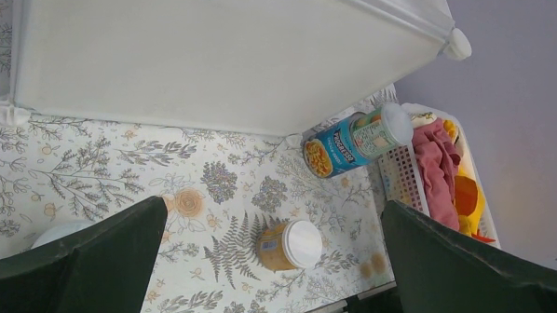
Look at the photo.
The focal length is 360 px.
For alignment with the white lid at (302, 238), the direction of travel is right.
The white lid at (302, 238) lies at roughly 48.7 cm from the camera.
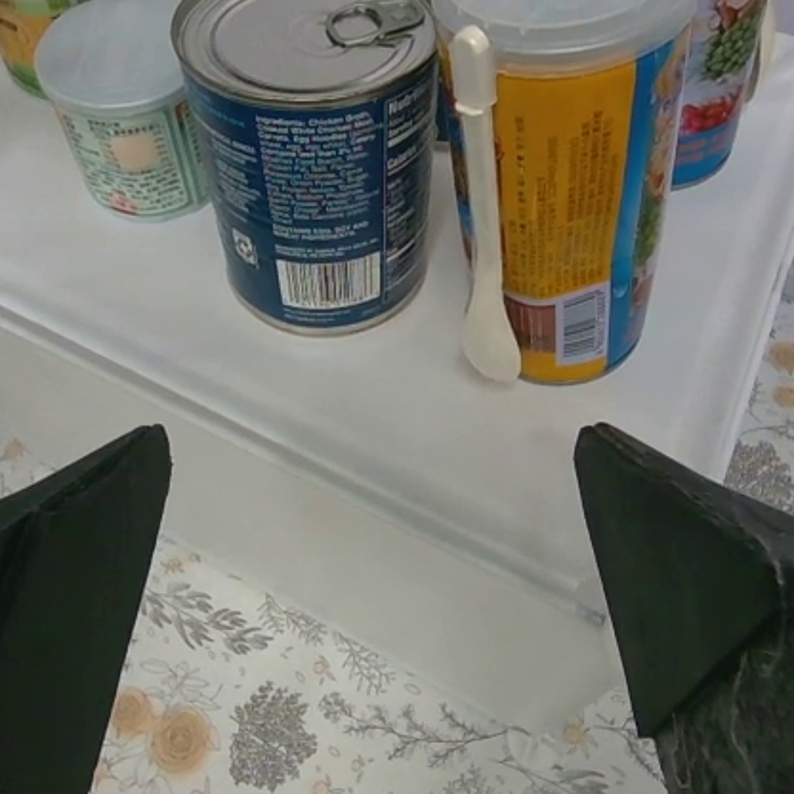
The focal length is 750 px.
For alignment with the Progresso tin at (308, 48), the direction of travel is left.
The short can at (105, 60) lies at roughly 28.9 cm from the camera.
